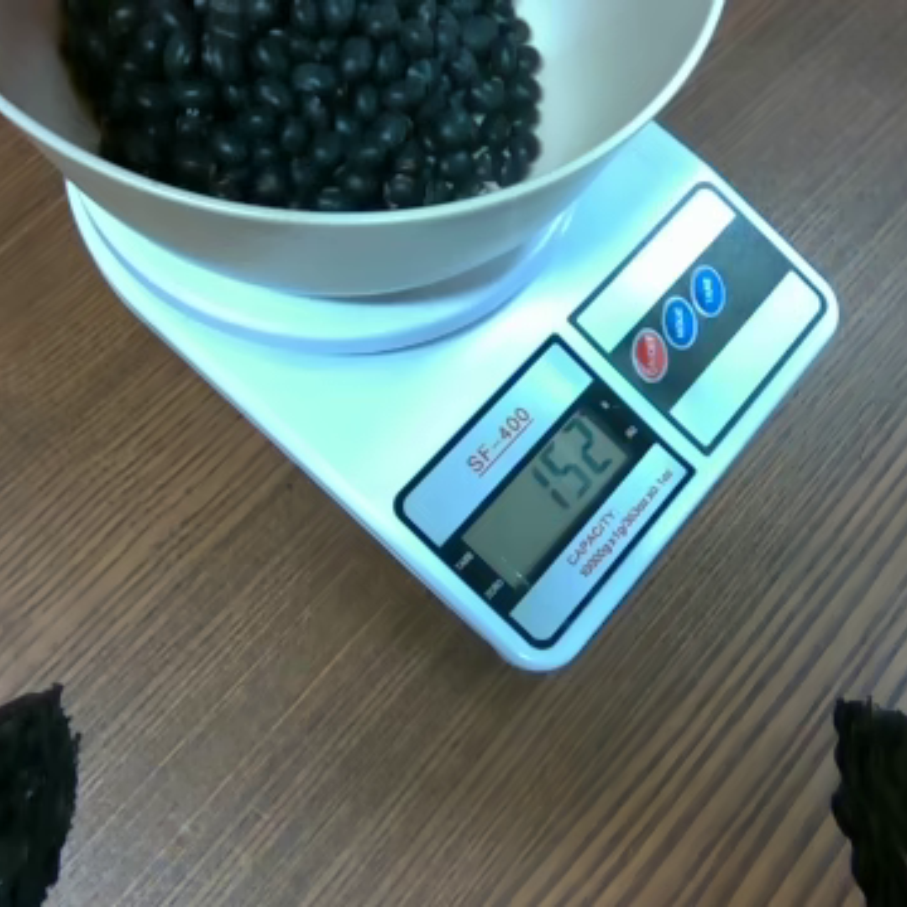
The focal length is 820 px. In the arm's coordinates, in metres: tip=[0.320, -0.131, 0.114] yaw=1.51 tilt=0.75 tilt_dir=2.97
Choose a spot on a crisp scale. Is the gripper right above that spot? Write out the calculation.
Crisp scale: at (525, 406)
Where the gripper would land: (422, 717)
Offset right in the picture: about 0.025 m
Offset up in the picture: about 0.081 m
Picture right, in the arm's axes = (cos(yaw), sin(yaw)) = (cos(1.51), sin(1.51)) = (0.061, 0.998)
Picture up, in the arm's axes = (-sin(yaw), cos(yaw)) = (-0.998, 0.061)
Move = offset right * picture right + offset up * picture up = 0.025 * (0.061, 0.998) + 0.081 * (-0.998, 0.061) = (-0.079, 0.030) m
Goal = tip + move = (0.320, -0.131) + (-0.079, 0.030) = (0.241, -0.101) m
Length of the move = sqrt((-0.079)^2 + 0.030^2) = 0.085 m
Lined up (within 0.02 m)? 0.085 >= 0.02, so no
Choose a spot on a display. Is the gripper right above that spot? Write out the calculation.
Display: at (558, 487)
Where the gripper would land: (422, 717)
Offset right in the picture: about 0.034 m
Offset up in the picture: about 0.060 m
Picture right, in the arm's axes = (cos(yaw), sin(yaw)) = (cos(1.51), sin(1.51)) = (0.061, 0.998)
Picture up, in the arm's axes = (-sin(yaw), cos(yaw)) = (-0.998, 0.061)
Move = offset right * picture right + offset up * picture up = 0.034 * (0.061, 0.998) + 0.060 * (-0.998, 0.061) = (-0.058, 0.038) m
Goal = tip + move = (0.320, -0.131) + (-0.058, 0.038) = (0.262, -0.093) m
Length of the move = sqrt((-0.058)^2 + 0.038^2) = 0.069 m
Lined up (within 0.02 m)? 0.069 >= 0.02, so no
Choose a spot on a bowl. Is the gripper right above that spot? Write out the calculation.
Bowl: at (618, 46)
Where the gripper would land: (422, 717)
Offset right in the picture: about 0.043 m
Offset up in the picture: about 0.163 m
Picture right, in the arm's axes = (cos(yaw), sin(yaw)) = (cos(1.51), sin(1.51)) = (0.061, 0.998)
Picture up, in the arm's axes = (-sin(yaw), cos(yaw)) = (-0.998, 0.061)
Move = offset right * picture right + offset up * picture up = 0.043 * (0.061, 0.998) + 0.163 * (-0.998, 0.061) = (-0.160, 0.053) m
Goal = tip + move = (0.320, -0.131) + (-0.160, 0.053) = (0.160, -0.078) m
Length of the move = sqrt((-0.160)^2 + 0.053^2) = 0.169 m
Lined up (within 0.02 m)? 0.169 >= 0.02, so no
